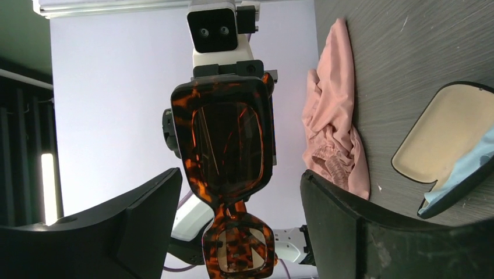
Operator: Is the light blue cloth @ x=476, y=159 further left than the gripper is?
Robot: no
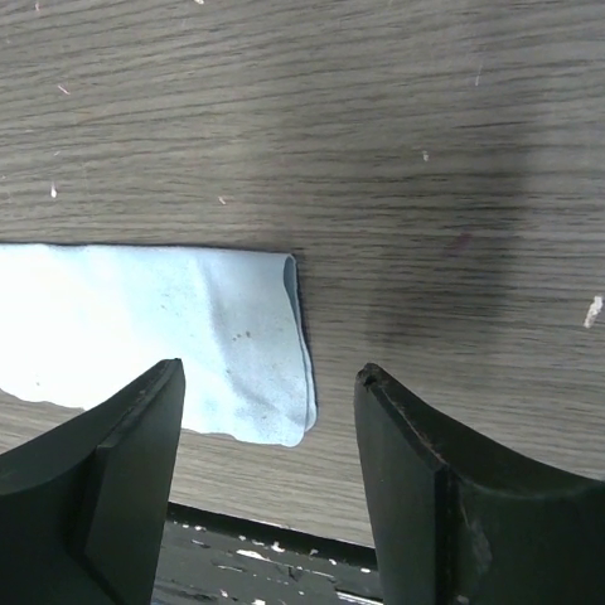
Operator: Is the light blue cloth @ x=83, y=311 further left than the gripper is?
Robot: yes
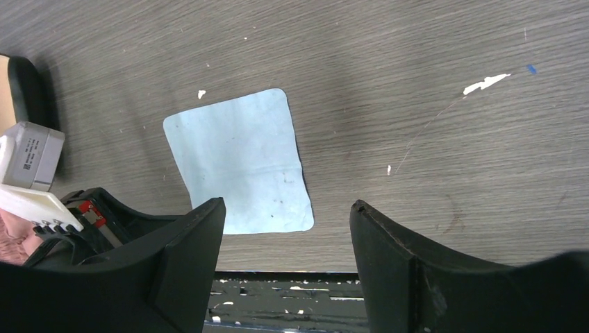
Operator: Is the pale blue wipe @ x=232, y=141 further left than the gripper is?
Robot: yes
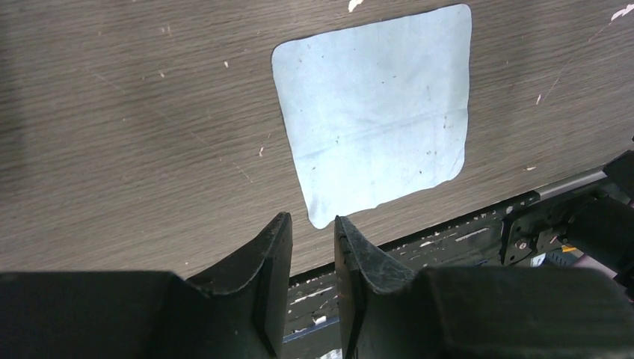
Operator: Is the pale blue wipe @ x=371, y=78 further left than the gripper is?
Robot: no
